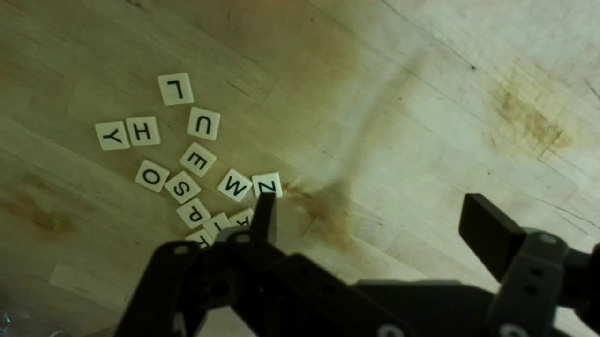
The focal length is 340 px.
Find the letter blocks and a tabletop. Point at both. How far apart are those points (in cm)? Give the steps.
Letter blocks: at (204, 123), depth ≈ 22.4 cm
Tabletop: at (468, 103), depth ≈ 22.2 cm
Difference across the image ≈ 17.2 cm
Depth difference = 22.4 - 22.2 = 0.2 cm
Total distance = √(difference across the image² + depth difference²) = √(17.2² + 0.2²) = 17.2 cm
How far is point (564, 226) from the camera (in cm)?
25.3
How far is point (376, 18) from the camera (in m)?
0.204
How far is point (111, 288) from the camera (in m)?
0.277
